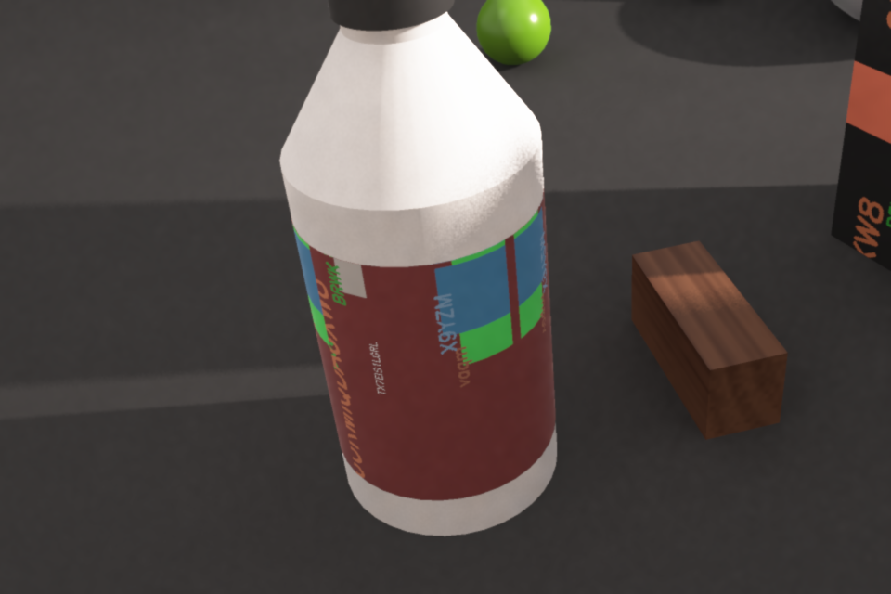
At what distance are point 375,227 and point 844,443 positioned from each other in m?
0.171

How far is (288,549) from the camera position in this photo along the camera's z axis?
1.033 feet

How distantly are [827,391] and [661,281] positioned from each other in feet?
0.211

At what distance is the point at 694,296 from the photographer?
348 millimetres

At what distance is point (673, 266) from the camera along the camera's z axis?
1.190 feet

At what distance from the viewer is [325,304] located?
0.913ft

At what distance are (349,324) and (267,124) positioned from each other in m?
0.298

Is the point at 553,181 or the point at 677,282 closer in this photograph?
the point at 677,282

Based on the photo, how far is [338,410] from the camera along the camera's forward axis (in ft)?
1.007

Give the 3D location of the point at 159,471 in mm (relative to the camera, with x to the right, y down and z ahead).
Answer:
(-94, 57, 348)

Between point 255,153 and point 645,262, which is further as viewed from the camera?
point 255,153

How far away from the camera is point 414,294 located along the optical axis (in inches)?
10.30

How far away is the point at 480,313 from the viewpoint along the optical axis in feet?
0.883

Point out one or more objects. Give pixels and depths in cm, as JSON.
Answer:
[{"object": "block", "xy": [707, 340], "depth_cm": 32.9}]

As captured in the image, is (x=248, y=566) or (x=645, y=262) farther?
(x=645, y=262)

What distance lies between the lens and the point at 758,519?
0.307m

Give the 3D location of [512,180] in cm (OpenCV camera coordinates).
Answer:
(1.6, -2.8, 25.6)

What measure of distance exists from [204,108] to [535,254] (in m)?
0.345
